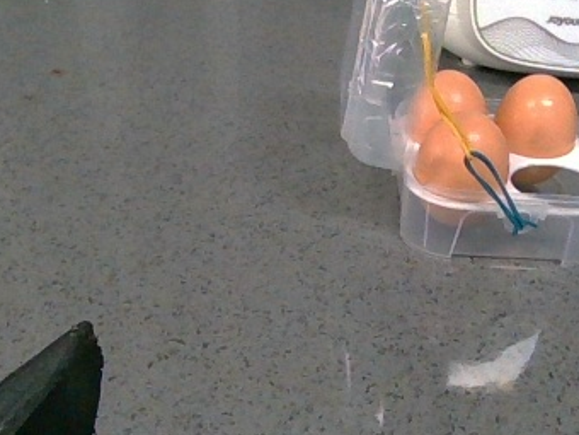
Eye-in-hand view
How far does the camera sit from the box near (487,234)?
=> Approximately 30.7 centimetres.
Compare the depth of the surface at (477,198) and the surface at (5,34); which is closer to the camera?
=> The surface at (477,198).
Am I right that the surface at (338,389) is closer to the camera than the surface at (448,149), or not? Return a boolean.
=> True
